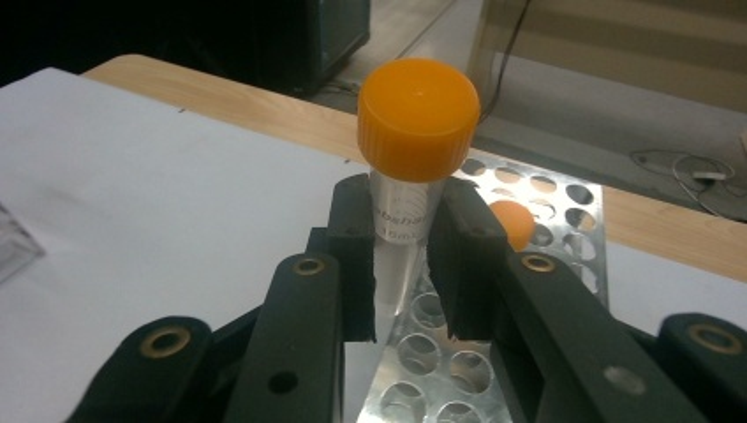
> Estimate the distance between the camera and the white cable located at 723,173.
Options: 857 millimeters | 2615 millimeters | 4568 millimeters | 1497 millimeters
1497 millimeters
